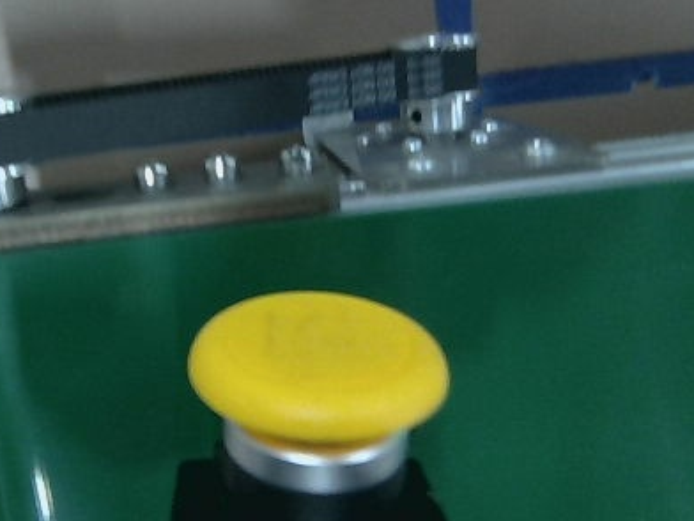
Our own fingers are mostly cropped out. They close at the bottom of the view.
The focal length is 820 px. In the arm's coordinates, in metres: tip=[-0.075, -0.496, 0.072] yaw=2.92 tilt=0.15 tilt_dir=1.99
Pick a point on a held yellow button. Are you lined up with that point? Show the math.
Held yellow button: pixel (317, 362)
Going straight down, the gripper lands at: (251, 347)
Offset right in the picture ≈ 0.000 m
Offset up in the picture ≈ 0.039 m
Picture right, in the arm's axes = (cos(yaw), sin(yaw)) = (cos(2.92), sin(2.92)) = (-0.976, 0.220)
Picture up, in the arm's axes = (-sin(yaw), cos(yaw)) = (-0.220, -0.976)
Move = offset right × picture right + offset up × picture up = 0.000 × (-0.976, 0.220) + 0.039 × (-0.220, -0.976) = (-0.009, -0.038) m
Goal = tip + move = (-0.075, -0.496) + (-0.009, -0.038) = (-0.084, -0.534) m
Distance to move = √((-0.009)² + (-0.038)²) = 0.039 m
Lined up (within 0.02 m)? 0.039 ≥ 0.02, so no
